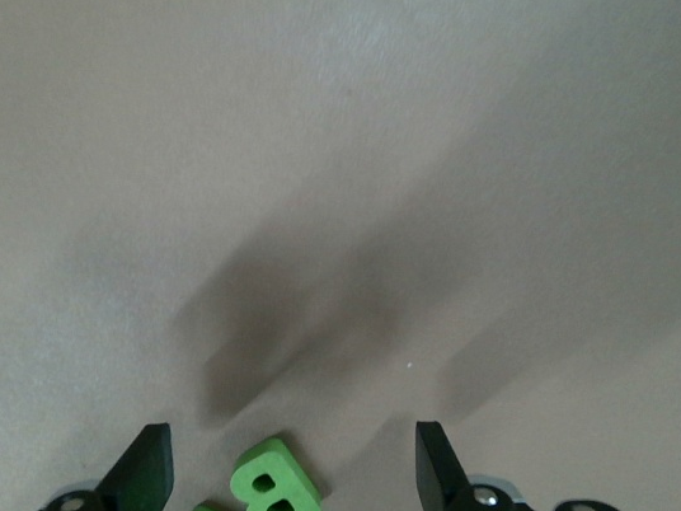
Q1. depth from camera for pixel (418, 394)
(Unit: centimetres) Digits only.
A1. 16.9

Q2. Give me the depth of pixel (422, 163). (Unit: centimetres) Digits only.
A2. 15.3

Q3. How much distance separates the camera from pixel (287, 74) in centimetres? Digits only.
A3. 14.7

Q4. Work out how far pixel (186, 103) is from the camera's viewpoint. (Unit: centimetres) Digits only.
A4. 14.8

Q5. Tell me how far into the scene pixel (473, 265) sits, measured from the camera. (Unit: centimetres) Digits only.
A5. 16.0

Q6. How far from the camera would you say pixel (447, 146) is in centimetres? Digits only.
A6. 15.2

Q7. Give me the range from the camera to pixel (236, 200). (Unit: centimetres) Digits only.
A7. 15.4

